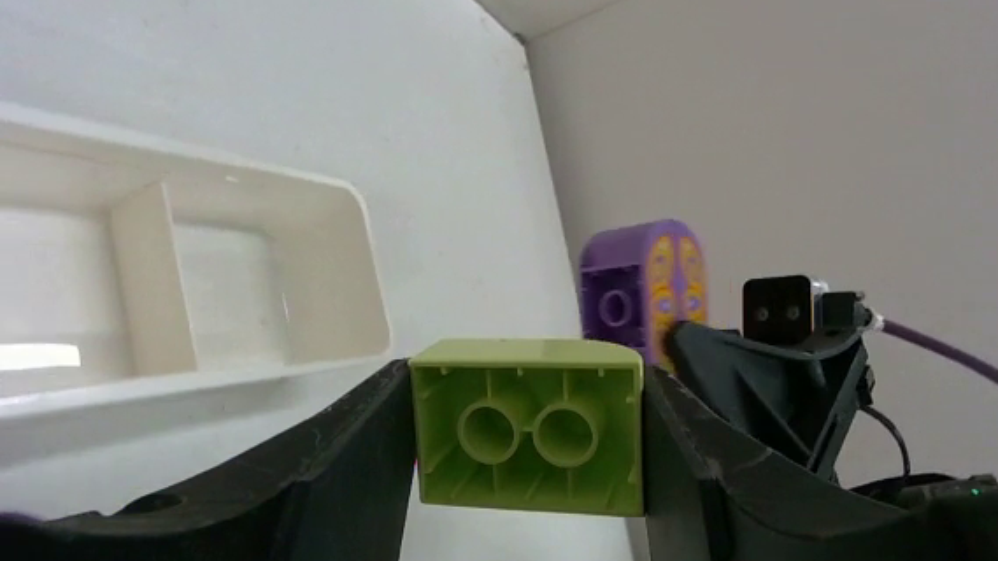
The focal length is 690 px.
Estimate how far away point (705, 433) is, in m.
0.102
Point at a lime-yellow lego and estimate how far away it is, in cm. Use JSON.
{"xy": [527, 430], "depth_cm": 13.3}
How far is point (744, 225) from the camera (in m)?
0.778
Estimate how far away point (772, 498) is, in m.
0.076
